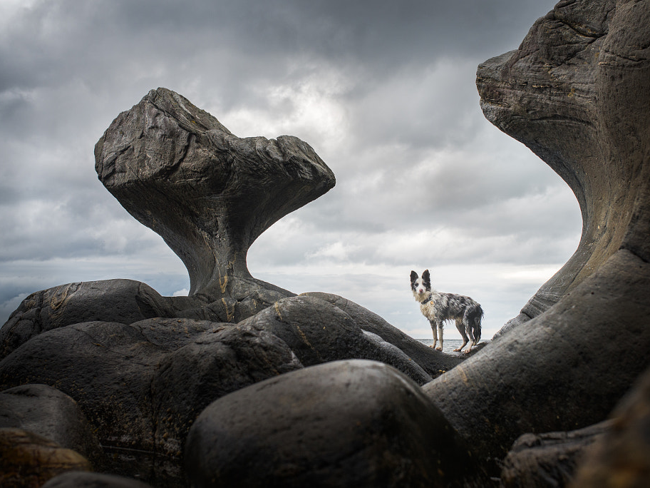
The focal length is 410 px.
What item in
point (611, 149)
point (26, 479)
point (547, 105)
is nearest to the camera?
point (26, 479)

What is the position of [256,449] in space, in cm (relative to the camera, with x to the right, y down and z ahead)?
(-30, 91, 185)

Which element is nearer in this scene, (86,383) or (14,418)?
(14,418)

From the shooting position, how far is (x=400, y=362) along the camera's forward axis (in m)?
4.69

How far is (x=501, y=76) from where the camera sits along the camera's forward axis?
4.62 meters

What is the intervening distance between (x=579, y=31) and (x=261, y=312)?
4447 millimetres

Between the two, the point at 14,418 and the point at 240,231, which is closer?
the point at 14,418

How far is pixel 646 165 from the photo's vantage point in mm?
3096

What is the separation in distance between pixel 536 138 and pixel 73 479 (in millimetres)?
5164

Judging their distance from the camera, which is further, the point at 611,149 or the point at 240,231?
the point at 240,231

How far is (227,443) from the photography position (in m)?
1.95

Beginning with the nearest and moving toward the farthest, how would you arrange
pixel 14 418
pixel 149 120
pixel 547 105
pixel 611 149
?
pixel 14 418 < pixel 611 149 < pixel 547 105 < pixel 149 120

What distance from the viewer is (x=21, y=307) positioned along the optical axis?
7.29 m

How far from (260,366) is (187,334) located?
6.79 feet

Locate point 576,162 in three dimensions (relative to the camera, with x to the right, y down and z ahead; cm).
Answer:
(289, -94, 467)

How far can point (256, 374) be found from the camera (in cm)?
324

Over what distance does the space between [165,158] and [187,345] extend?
6406 millimetres

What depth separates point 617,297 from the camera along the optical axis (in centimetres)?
292

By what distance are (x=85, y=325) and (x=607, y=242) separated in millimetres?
5221

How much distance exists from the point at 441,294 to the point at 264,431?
29.7 ft

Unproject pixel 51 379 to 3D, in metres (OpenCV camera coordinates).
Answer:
(-2.48, 1.23, 3.85)

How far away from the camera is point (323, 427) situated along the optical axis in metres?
1.80

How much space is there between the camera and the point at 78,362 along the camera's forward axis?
13.0 feet
